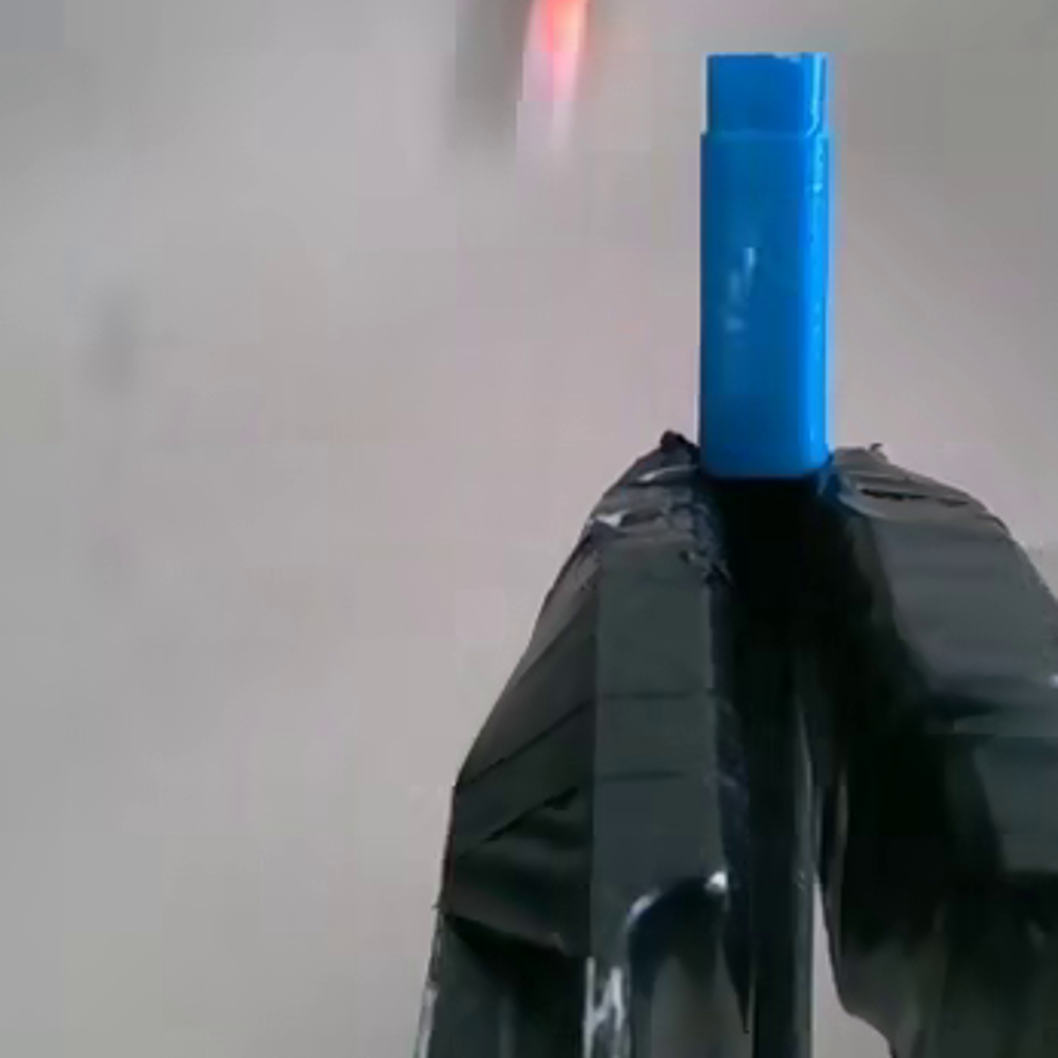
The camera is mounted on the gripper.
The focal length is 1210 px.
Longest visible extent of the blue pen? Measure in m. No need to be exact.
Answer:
In the real world, the longest dimension of the blue pen is about 0.03 meters.
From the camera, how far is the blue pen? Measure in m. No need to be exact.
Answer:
In this image, the depth of the blue pen is roughly 0.09 meters.
